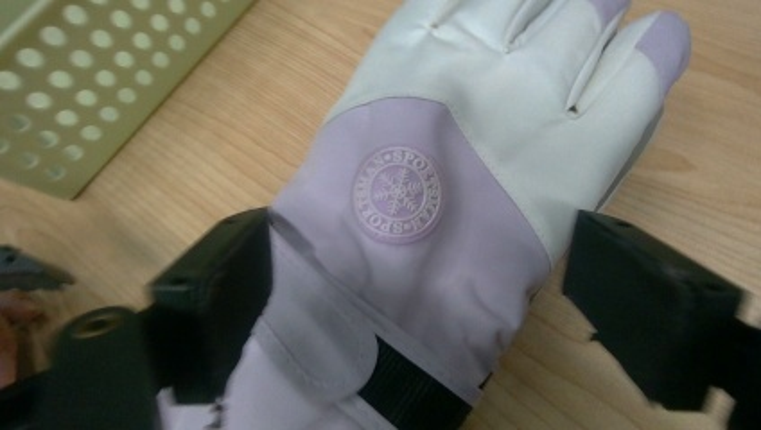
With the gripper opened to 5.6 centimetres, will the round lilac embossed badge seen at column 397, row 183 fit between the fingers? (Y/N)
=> Y
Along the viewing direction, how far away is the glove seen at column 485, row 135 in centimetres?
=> 12.3
